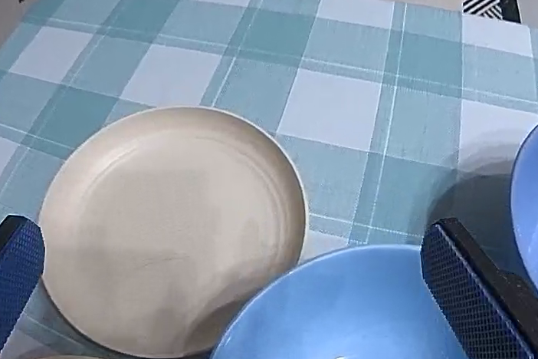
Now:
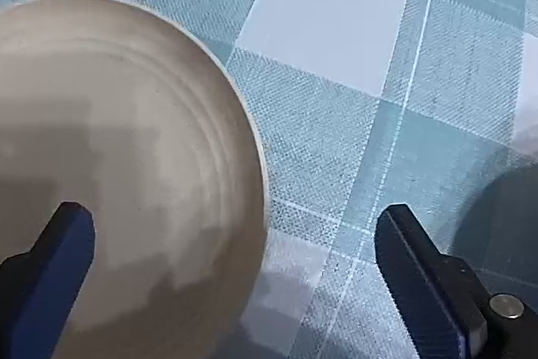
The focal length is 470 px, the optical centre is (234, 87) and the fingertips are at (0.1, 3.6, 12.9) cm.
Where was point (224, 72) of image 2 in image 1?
[279, 146]
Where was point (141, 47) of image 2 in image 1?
[223, 135]
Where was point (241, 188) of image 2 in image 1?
[291, 214]
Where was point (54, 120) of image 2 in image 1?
[172, 184]
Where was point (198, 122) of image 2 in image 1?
[263, 180]
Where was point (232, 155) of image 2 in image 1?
[286, 196]
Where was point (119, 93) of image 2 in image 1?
[212, 166]
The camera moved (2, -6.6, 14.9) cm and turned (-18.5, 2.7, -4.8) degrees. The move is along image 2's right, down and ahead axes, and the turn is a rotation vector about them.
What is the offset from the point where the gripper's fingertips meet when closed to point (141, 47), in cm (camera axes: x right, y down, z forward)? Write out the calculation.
In image 1: (223, 135)
Lens distortion: small
Corrected for the turn = (223, 135) rotated by (18.5, -2.7, 4.8) degrees = (203, -21)
Shift in y = -21 - 47 = -68 px
Pixels from centre = -21 - 87 = -108 px
Depth = (focal length × move down - pixels from centre × move ahead) / shift = (470 × (-6.6) - (-108) × 14.9) / (-68) = (-3102 - (-1609.2)) / (-68) = -1492.8 / (-68) = 22.0 cm
Right of the camera = (x - centre x) × depth / focal length = (141 - 234) × 22.0 / 470 = -4.4 cm
Down from the camera = (y - centre y) × depth / focal length = (47 - 87) × 22.0 / 470 = -1.9 cm
From the fingertips = (right, down, depth) - fingertips = (-4.4, -1.9, 22.0) - (0.1, 3.6, 12.9) = (-4.5, -5.5, 9.1) cm
Between the fingers? no
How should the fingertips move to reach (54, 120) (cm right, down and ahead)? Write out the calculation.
In image 1: (172, 184)
Lens distortion: small
Corrected for the turn = (172, 184) rotated by (18.5, -2.7, 4.8) degrees = (149, 24)
Shift in y = 24 - 120 = -96 px
Pixels from centre = 24 - 87 = -63 px
Depth = (focal length × move down - pixels from centre × move ahead) / shift = (470 × (-6.6) - (-63) × 14.9) / (-96) = (-3102 - (-938.7)) / (-96) = -2163.3 / (-96) = 22.5 cm
Right of the camera ≈ -9.1 cm
Down from the camera ≈ 1.7 cm
From the fingertips = (right, down, depth) - fingertips = (-9.1, 1.7, 22.5) - (0.1, 3.6, 12.9) = (-9.2, -1.9, 9.6) cm
Between the fingers? no
